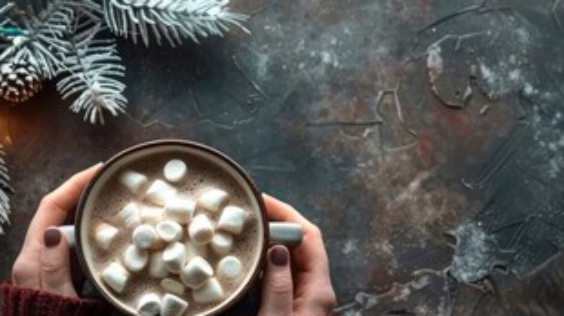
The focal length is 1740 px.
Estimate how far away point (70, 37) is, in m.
0.963
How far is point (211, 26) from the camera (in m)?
0.965
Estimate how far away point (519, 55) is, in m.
0.991
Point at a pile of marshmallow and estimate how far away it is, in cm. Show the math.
Position in the image: (173, 242)
Opposite edges: (164, 166), (182, 315)
Size in pixels = √((182 - 164)² + (315 - 166)²) = 150 px
Real size ≈ 7.8 cm
Depth = focal length × real size / size in pixels = 1740 × 7.8 / 150 = 90.5 cm
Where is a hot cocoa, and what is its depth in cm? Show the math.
Position in the image: (171, 231)
Opposite edges: (79, 226), (264, 238)
Size in pixels = √((264 - 79)² + (238 - 226)²) = 185 px
Real size ≈ 9.7 cm
Depth = focal length × real size / size in pixels = 1740 × 9.7 / 185 = 91.2 cm
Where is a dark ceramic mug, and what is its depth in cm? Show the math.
Position in the image: (201, 167)
Opposite edges: (62, 227), (301, 227)
Size in pixels = 301 - 62 = 239 px
Real size ≈ 12.4 cm
Depth = focal length × real size / size in pixels = 1740 × 12.4 / 239 = 90.3 cm
